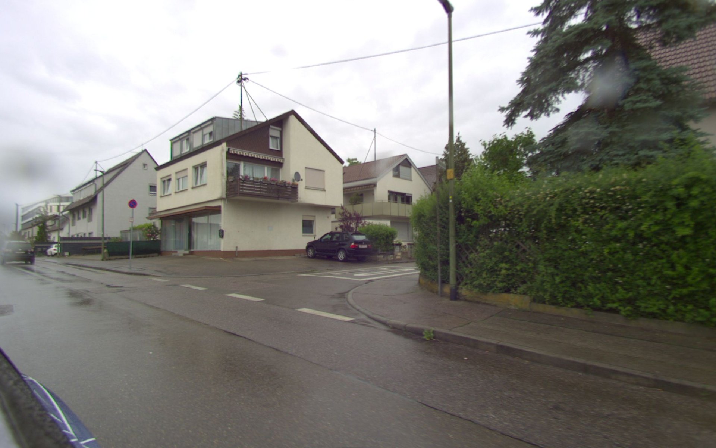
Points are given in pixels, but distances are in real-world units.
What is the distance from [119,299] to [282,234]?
50.6 ft

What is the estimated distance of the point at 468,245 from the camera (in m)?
7.70

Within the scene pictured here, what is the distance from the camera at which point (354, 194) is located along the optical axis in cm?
3461

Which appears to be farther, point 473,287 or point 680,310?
point 473,287

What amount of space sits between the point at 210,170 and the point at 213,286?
12.5 m

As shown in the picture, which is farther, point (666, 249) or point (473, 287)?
point (473, 287)

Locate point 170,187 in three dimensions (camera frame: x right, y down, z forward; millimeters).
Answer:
(-13732, -2576, 28015)

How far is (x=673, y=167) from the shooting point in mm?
5190

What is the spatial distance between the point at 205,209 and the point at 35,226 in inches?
3097

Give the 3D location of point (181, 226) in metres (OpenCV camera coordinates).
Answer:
(-13.66, 0.25, 29.79)

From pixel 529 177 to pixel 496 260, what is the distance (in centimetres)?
183

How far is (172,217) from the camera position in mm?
25109

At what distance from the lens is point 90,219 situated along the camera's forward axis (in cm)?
4470

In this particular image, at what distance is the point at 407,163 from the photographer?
36.3 m

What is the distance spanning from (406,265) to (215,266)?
11167 mm

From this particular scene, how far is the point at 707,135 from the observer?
6.16 metres

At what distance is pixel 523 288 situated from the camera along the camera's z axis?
22.1ft

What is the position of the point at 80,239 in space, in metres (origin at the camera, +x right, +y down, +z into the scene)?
(-34.78, 2.11, 47.62)

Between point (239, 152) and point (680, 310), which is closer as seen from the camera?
point (680, 310)

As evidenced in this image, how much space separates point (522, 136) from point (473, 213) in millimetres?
2877

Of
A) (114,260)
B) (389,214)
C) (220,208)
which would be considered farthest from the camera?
(389,214)

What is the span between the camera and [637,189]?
546 centimetres

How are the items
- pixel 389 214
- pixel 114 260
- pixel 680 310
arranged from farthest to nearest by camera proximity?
pixel 389 214 > pixel 114 260 > pixel 680 310
